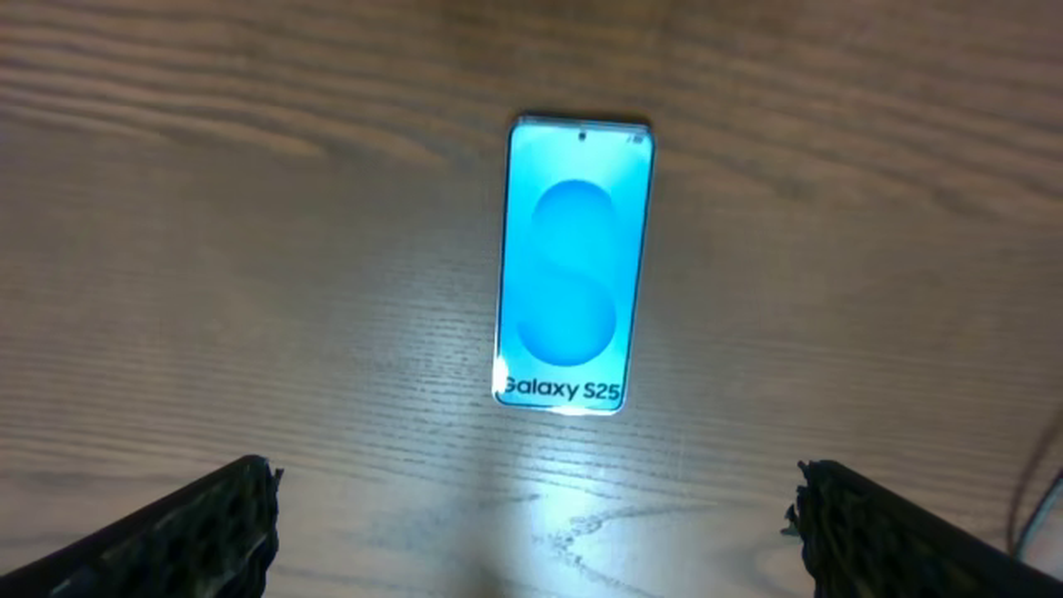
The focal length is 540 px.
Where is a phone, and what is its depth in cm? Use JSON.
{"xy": [582, 158], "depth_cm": 25.2}
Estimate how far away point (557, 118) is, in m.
0.26
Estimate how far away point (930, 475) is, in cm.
31.4
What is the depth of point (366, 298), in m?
0.28
